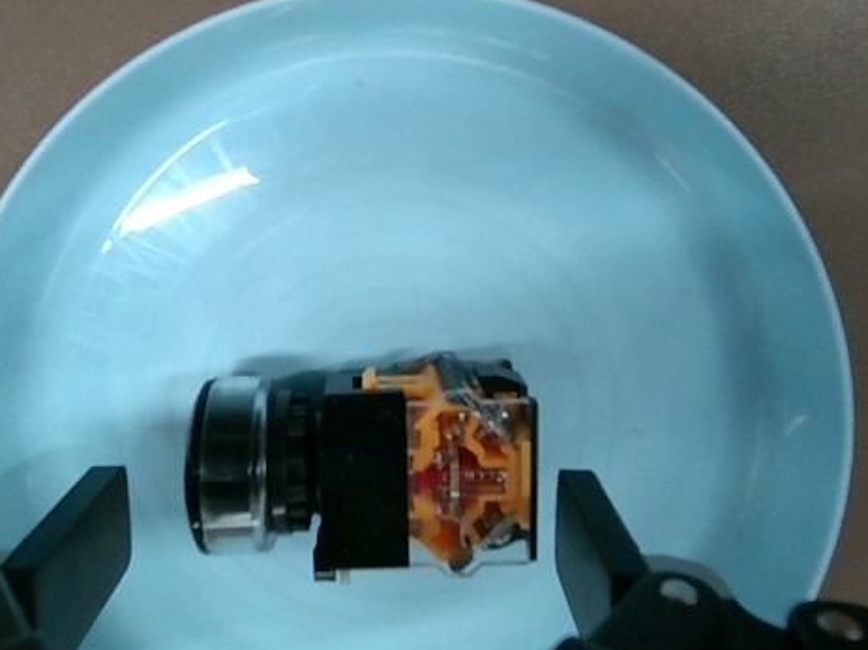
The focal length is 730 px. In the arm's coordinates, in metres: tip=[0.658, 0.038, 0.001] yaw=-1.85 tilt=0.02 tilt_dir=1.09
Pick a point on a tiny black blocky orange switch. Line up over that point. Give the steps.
Tiny black blocky orange switch: at (372, 476)
Going straight down, the gripper lands at: (342, 509)
Error right in the picture ~ 0.008 m
Error up in the picture ~ 0.019 m
Picture right, in the arm's axes = (cos(yaw), sin(yaw)) = (cos(-1.85), sin(-1.85)) = (-0.276, -0.961)
Picture up, in the arm's axes = (-sin(yaw), cos(yaw)) = (0.961, -0.276)
Move = error right * picture right + error up * picture up = 0.008 * (-0.276, -0.961) + 0.019 * (0.961, -0.276) = (0.016, -0.013) m
Target = tip + move = (0.658, 0.038) + (0.016, -0.013) = (0.674, 0.025) m
Length of the move = sqrt(0.016**2 + (-0.013)**2) = 0.021 m
Lined up before the move (within 0.02 m)? 0.021 >= 0.02, so no
